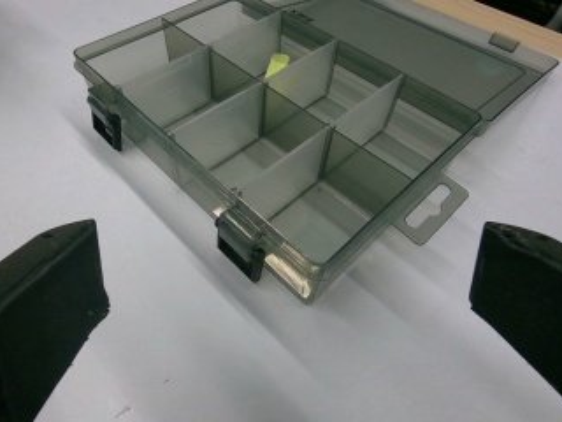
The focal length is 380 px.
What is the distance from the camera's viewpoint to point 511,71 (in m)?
0.298

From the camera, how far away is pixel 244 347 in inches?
6.52

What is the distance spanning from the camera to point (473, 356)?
172 millimetres

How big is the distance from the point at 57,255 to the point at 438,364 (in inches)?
6.24

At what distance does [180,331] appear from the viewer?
0.549ft

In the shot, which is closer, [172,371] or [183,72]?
[172,371]

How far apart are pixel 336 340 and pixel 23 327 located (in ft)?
0.445

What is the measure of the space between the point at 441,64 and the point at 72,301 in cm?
31.0

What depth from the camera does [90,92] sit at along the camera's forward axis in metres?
0.207

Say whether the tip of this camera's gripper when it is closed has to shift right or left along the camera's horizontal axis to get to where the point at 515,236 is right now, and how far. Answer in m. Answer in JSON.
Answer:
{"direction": "right", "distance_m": 0.049}

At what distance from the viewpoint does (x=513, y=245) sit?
0.082m

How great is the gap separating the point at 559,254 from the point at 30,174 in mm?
243

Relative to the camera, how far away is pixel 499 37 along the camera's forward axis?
12.10 inches

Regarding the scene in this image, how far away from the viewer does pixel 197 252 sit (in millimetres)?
191

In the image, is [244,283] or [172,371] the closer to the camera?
[172,371]

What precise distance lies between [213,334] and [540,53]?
32.7 cm

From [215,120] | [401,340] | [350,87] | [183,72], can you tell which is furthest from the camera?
[350,87]

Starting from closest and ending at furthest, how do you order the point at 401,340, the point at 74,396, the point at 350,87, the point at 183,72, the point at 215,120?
the point at 74,396 → the point at 401,340 → the point at 215,120 → the point at 183,72 → the point at 350,87

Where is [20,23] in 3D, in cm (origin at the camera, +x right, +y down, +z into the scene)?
(-22.2, -15.9, 30.7)

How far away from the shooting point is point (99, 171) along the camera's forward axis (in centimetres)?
21.8

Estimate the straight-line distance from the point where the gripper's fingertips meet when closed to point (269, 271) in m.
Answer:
0.075

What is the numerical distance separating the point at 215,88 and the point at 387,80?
10.8 centimetres

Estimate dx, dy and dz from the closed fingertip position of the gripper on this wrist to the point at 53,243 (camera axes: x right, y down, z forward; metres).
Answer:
(-0.046, 0.000, -0.040)

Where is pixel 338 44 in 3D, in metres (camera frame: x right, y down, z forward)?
(0.035, -0.103, 0.239)

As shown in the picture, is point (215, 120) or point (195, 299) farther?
point (215, 120)

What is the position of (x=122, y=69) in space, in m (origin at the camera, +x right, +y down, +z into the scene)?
(-0.105, -0.093, 0.244)

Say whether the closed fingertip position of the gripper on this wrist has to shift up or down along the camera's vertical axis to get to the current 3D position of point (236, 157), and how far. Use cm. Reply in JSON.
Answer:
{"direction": "up", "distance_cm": 3.9}
